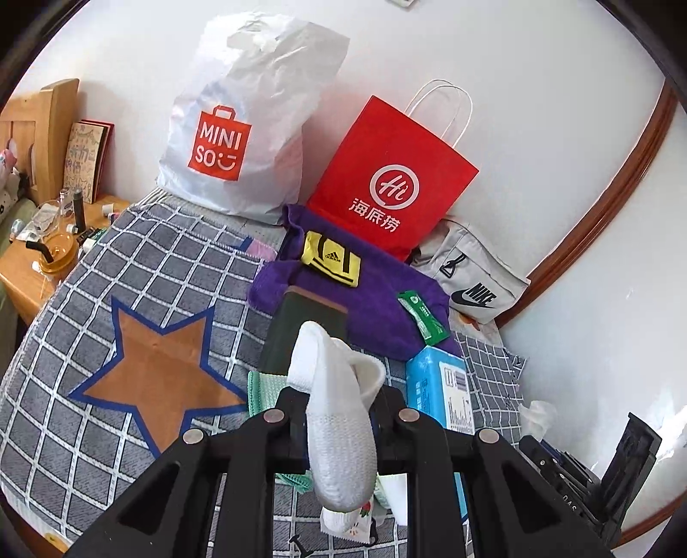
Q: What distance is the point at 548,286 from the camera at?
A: about 66.2 centimeters
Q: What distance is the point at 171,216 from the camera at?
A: about 32.9 centimeters
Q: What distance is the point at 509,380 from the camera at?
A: about 54.6 centimeters
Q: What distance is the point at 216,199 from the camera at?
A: about 36.1 centimeters
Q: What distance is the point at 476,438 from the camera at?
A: about 6.5 centimeters
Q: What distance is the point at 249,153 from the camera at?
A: about 29.6 centimeters
